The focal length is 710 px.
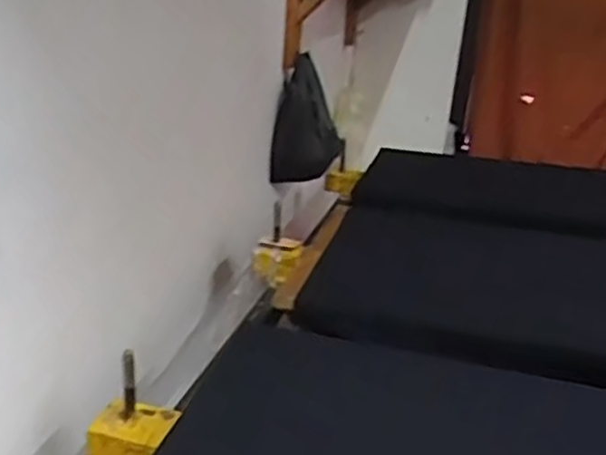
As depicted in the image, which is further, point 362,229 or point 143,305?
point 362,229

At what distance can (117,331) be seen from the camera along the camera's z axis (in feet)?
3.748

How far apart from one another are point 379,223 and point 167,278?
16.72 inches

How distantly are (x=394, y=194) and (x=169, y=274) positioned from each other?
0.443 metres

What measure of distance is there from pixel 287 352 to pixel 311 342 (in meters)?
0.035

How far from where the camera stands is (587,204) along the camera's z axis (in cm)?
136.5

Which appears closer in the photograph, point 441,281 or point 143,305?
point 143,305

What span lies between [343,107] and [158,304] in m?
0.922

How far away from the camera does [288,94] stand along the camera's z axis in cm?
141.6

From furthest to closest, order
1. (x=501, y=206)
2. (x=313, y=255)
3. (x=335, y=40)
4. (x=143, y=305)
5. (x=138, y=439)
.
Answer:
1. (x=335, y=40)
2. (x=501, y=206)
3. (x=143, y=305)
4. (x=313, y=255)
5. (x=138, y=439)

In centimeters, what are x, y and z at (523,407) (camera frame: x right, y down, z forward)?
(22.3, 18.3, 73.0)

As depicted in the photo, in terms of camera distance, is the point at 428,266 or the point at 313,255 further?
the point at 428,266

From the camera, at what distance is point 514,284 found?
134.0 centimetres

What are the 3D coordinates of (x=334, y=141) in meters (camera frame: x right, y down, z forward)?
(0.062, -0.168, 1.394)

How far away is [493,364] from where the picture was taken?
87.0cm

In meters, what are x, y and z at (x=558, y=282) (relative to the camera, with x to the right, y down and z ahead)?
(0.460, 0.099, 1.297)

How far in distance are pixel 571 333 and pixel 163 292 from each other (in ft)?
2.448

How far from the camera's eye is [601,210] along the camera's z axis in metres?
1.330

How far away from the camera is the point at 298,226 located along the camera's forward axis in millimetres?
1677

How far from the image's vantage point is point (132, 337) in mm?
1167

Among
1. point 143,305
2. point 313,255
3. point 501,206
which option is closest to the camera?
point 313,255

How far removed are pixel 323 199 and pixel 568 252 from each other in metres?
0.540

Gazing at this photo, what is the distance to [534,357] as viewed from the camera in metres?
0.880
